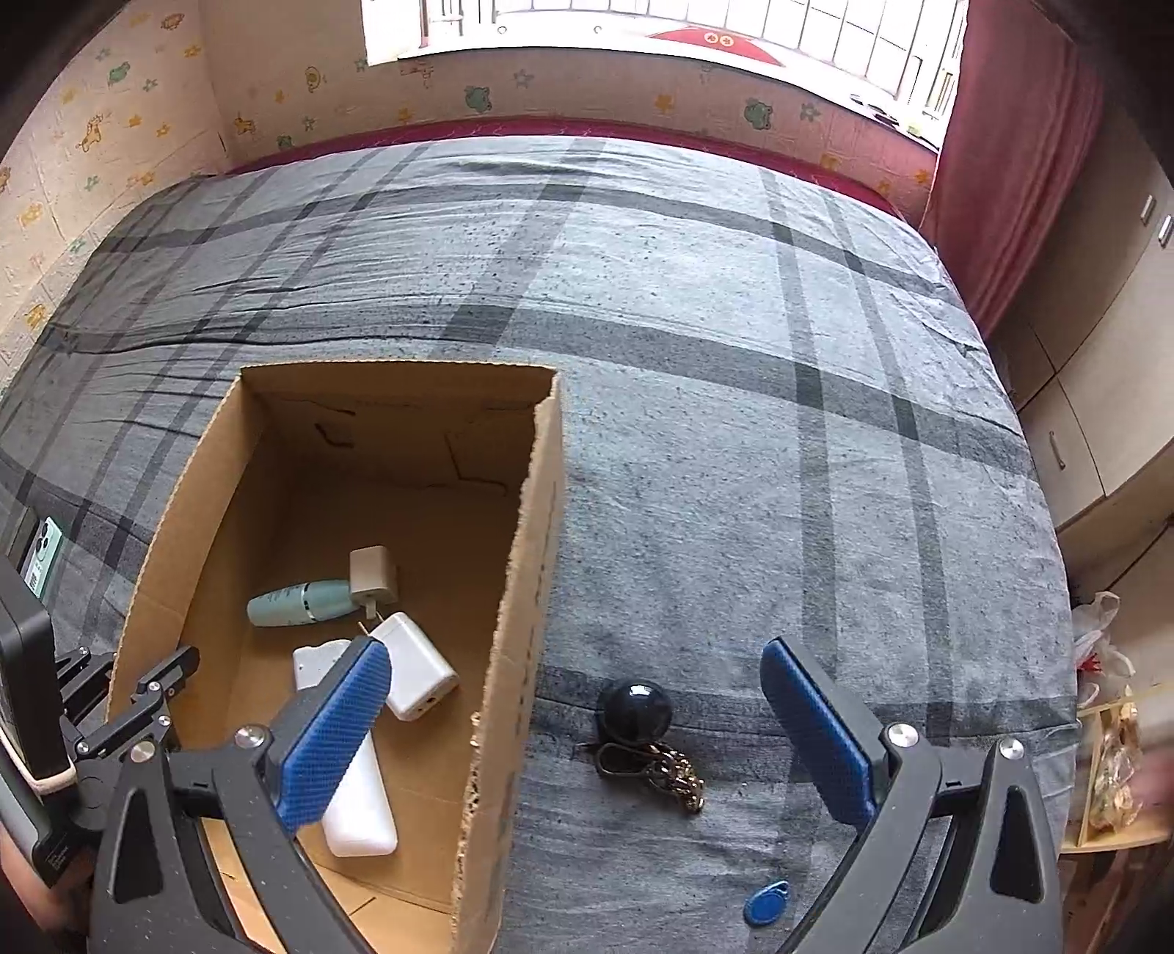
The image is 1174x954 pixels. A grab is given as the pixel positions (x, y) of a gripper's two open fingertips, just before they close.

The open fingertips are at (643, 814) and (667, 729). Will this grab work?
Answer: No

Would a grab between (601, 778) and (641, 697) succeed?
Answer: No

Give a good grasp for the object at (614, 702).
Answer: [[624, 664], [639, 761]]

